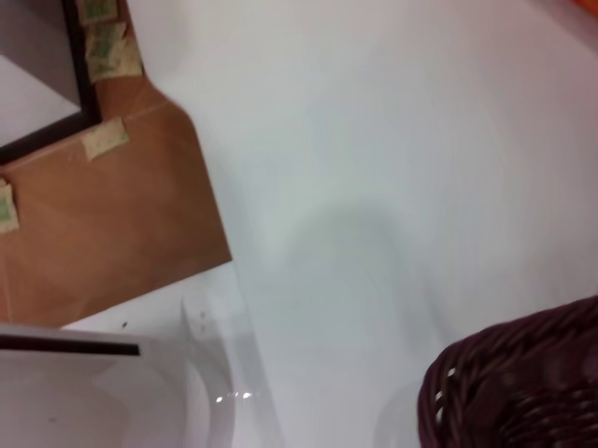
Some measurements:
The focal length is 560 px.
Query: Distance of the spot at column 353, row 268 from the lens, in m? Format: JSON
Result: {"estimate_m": 0.35}
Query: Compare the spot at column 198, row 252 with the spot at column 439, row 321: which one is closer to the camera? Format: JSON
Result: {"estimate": "spot at column 439, row 321"}
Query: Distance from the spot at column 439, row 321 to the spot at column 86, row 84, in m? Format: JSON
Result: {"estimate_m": 1.19}
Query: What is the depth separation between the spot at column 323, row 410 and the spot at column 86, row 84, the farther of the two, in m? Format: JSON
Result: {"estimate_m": 0.96}
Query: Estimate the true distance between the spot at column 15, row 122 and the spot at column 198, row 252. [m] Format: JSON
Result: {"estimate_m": 0.51}
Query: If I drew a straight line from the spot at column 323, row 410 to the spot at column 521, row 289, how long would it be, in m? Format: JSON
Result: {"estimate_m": 0.13}
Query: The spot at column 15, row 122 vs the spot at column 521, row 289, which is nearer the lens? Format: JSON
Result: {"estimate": "spot at column 521, row 289"}
